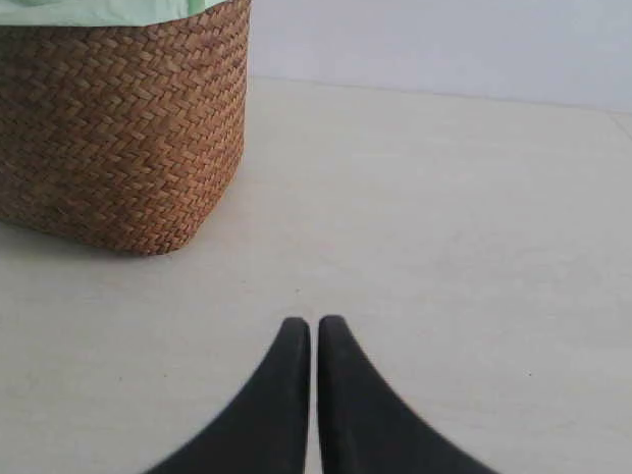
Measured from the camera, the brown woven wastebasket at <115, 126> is 29.1 centimetres away.
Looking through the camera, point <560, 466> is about 27.9 centimetres away.
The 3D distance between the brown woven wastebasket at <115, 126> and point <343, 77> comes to 42.2 centimetres.
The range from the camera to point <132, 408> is 27.7 centimetres.
